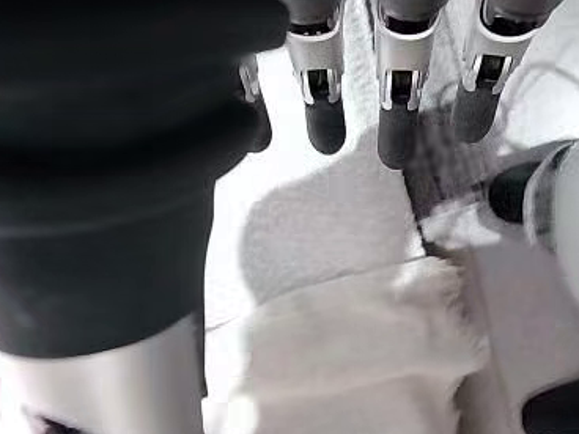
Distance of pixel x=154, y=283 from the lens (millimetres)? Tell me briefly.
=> In this image, the depth of pixel x=154, y=283 is roughly 80 mm.
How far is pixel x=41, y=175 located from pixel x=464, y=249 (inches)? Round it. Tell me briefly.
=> The direct distance between pixel x=41, y=175 and pixel x=464, y=249 works out to 22 in.
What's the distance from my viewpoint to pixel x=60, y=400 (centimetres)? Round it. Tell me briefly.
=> The distance from the camera to pixel x=60, y=400 is 9 cm.
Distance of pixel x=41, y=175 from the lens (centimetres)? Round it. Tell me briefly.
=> Measured from the camera, pixel x=41, y=175 is 7 cm away.
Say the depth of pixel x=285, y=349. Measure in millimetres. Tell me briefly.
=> The depth of pixel x=285, y=349 is 392 mm.
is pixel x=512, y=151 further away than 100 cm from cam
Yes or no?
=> No.
